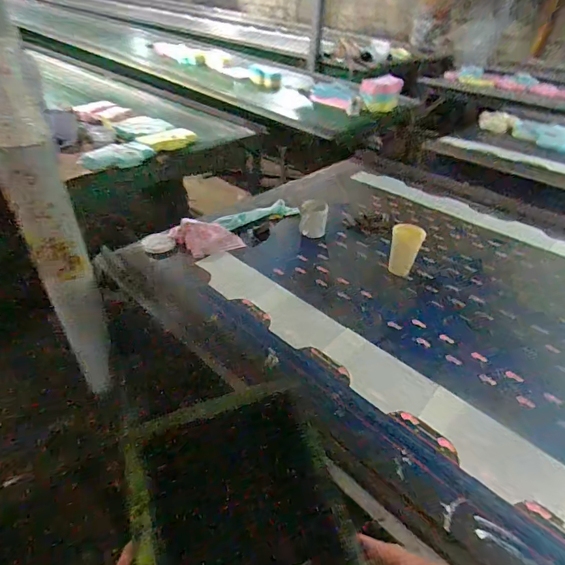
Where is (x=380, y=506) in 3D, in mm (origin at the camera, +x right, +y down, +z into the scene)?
(159, 363, 609)

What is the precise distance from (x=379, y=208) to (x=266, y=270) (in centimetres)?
56.2

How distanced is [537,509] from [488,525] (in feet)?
0.32

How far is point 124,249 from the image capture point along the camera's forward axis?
1107 mm

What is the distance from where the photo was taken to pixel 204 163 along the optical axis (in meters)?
2.60

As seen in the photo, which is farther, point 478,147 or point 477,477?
point 478,147

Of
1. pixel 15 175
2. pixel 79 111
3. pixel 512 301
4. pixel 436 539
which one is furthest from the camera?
pixel 79 111

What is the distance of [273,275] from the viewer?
3.592 ft

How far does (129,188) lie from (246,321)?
1145 mm

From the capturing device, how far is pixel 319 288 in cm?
106.1

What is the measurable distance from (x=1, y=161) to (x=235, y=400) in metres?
0.65

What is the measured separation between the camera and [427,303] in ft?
3.30

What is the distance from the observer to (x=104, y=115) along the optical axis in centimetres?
214.6

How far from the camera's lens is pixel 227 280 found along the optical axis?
1.04 meters

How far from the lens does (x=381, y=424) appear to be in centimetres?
71.4

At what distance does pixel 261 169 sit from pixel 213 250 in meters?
1.73

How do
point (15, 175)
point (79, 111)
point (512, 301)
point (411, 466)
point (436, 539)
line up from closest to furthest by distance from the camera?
point (436, 539) → point (411, 466) → point (15, 175) → point (512, 301) → point (79, 111)

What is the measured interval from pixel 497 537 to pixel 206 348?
0.63m

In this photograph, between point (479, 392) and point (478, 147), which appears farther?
point (478, 147)

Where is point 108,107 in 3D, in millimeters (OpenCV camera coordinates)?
(-992, -996, 2144)

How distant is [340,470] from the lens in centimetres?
65.6

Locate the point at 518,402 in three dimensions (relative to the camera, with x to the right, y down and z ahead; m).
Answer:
(0.494, 0.251, 0.786)

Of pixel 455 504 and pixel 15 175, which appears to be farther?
pixel 15 175
